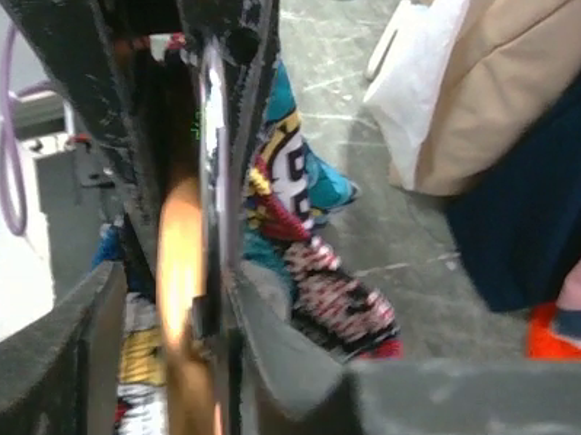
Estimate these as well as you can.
[INFO] estimated depth of the spot at pixel [319, 101]: 27 in
[INFO] the spot at pixel [28, 156] distance from the spot at pixel [15, 53]: 6 in
[INFO] the spot at pixel [447, 245] depth from viewpoint: 25 in
[INFO] the spot at pixel [51, 378] depth estimate: 3 in
[INFO] deeper of the spot at pixel [28, 156] and the spot at pixel [96, 57]: the spot at pixel [28, 156]
